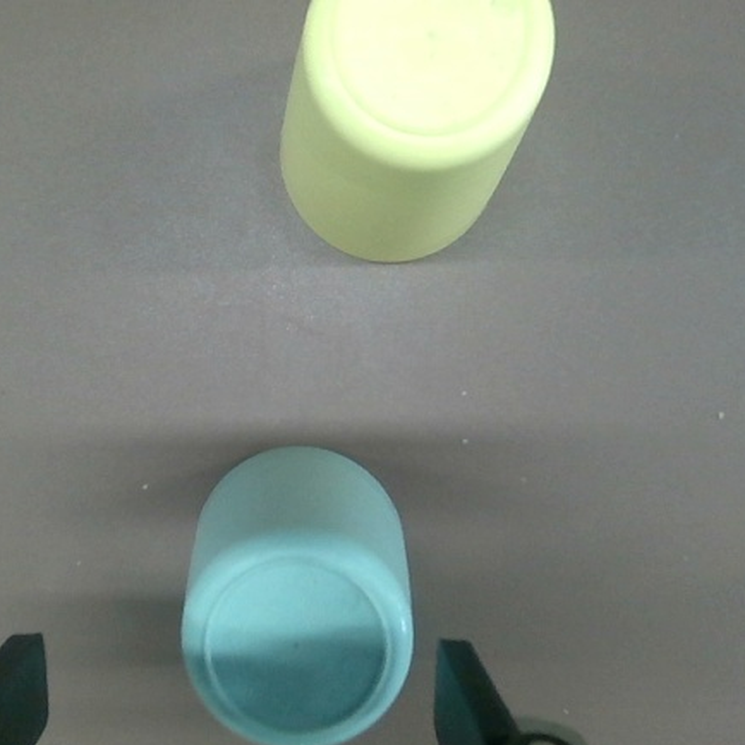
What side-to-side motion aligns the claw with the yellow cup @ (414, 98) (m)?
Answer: right by 0.038 meters
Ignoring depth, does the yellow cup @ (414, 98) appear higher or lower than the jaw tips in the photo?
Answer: higher
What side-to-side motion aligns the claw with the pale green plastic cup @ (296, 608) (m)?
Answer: right by 0.012 meters
